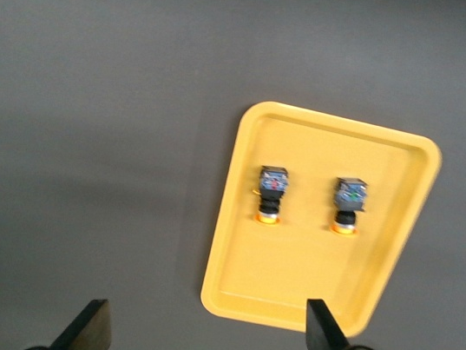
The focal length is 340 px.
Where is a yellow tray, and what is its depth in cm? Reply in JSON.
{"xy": [265, 270], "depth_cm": 52.6}
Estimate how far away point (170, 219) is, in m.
0.500
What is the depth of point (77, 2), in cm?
40.4
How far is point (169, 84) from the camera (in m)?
0.435
